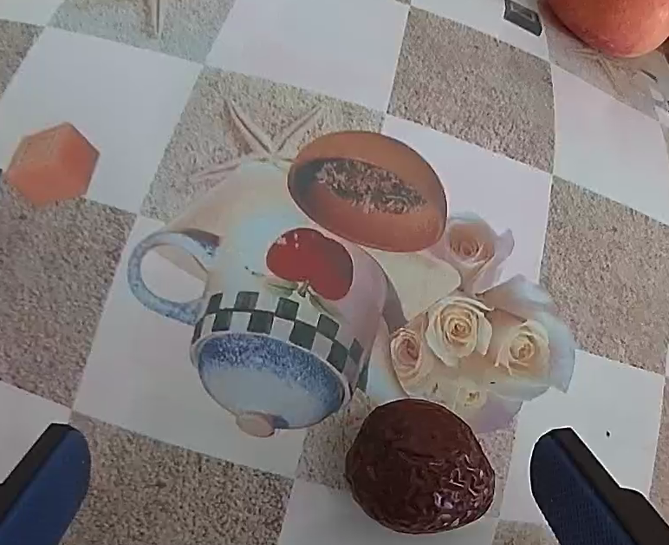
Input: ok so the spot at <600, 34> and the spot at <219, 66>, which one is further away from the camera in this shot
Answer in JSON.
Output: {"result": "spot at <600, 34>"}
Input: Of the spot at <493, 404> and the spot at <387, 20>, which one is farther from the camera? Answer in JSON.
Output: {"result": "spot at <387, 20>"}
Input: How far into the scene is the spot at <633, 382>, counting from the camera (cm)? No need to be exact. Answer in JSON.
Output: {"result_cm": 17}
